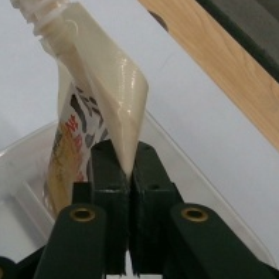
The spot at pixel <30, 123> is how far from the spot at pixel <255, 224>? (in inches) The estimated distance from the spot at pixel <30, 123> to the spot at pixel <255, 224> is 7.8 inches.
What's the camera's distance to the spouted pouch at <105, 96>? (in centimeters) The spouted pouch at <105, 96> is at a depth of 8.9 centimeters.
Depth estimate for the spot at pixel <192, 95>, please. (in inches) The spot at pixel <192, 95> sits 11.7 inches from the camera.
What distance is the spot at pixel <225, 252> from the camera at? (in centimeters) The z-distance from the camera to the spot at pixel <225, 252> is 6.1 centimeters.
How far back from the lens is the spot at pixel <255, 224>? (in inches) The spot at pixel <255, 224> is at a depth of 10.4 inches.
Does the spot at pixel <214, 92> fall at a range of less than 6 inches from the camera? no
